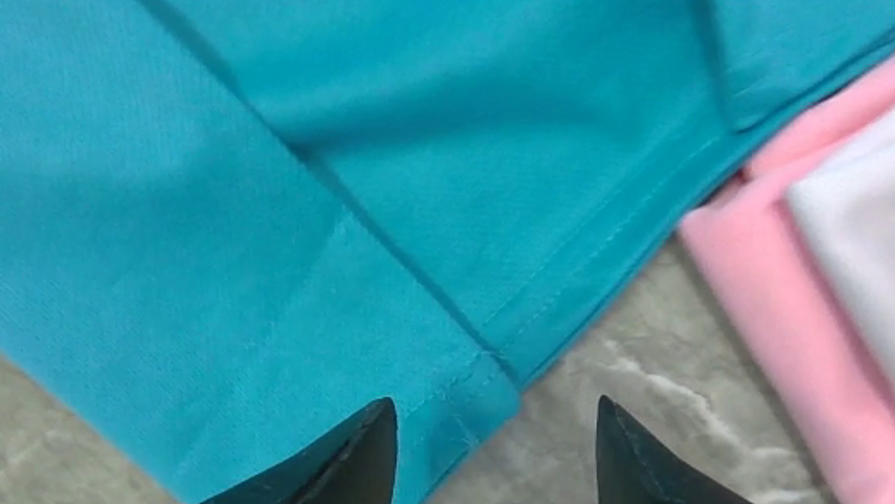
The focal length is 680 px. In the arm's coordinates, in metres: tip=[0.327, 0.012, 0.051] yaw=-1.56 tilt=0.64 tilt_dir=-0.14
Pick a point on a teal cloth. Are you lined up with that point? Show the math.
Teal cloth: pixel (290, 173)
Spot straight below the gripper: (485, 375)
Error right in the picture ≈ -0.047 m
Error up in the picture ≈ 0.053 m
Picture right, in the arm's axes = (cos(yaw), sin(yaw)) = (cos(-1.56), sin(-1.56)) = (0.011, -1.000)
Picture up, in the arm's axes = (-sin(yaw), cos(yaw)) = (1.000, 0.011)
Move = error right × picture right + error up × picture up = -0.047 × (0.011, -1.000) + 0.053 × (1.000, 0.011) = (0.052, 0.048) m
Goal = tip + move = (0.327, 0.012) + (0.052, 0.048) = (0.379, 0.060) m
Distance to move = √(0.052² + 0.048²) = 0.071 m
Lined up (within 0.02 m)? 0.071 ≥ 0.02, so no
